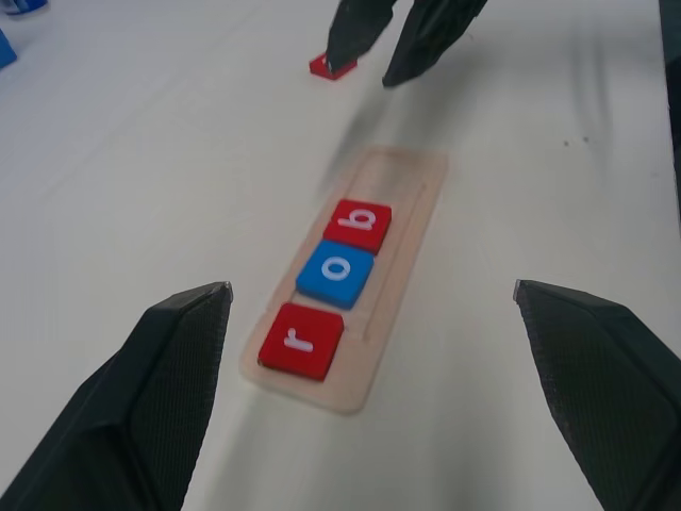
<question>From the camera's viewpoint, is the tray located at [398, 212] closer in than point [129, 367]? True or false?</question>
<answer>False.</answer>
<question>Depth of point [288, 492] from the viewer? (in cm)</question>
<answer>16.3 centimetres.</answer>
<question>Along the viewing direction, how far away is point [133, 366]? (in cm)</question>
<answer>6.4 centimetres.</answer>
